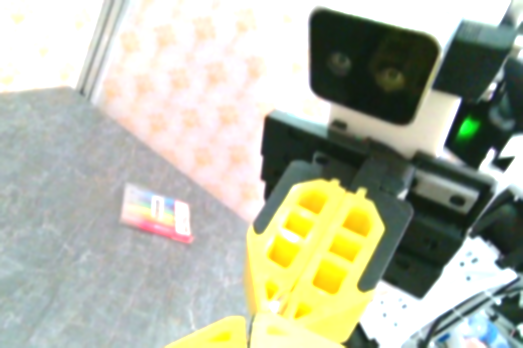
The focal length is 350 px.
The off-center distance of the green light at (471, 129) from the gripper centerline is 137 mm right.
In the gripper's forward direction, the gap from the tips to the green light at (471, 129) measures 149 mm.
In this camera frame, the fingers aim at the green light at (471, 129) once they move up.
